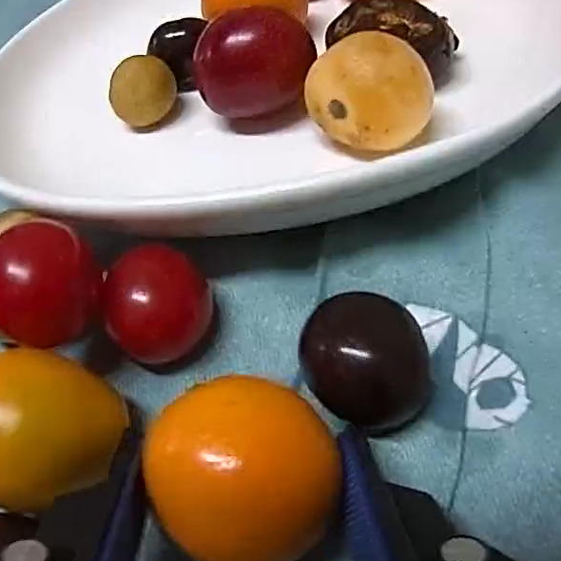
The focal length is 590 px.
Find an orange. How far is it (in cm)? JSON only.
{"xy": [239, 462], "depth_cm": 9.7}
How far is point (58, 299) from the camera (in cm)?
12.6
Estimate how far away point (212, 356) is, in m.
0.145
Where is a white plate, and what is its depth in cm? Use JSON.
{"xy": [38, 131], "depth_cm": 22.7}
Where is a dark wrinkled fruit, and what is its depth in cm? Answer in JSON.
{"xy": [396, 15], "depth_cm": 18.4}
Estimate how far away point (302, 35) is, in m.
0.177
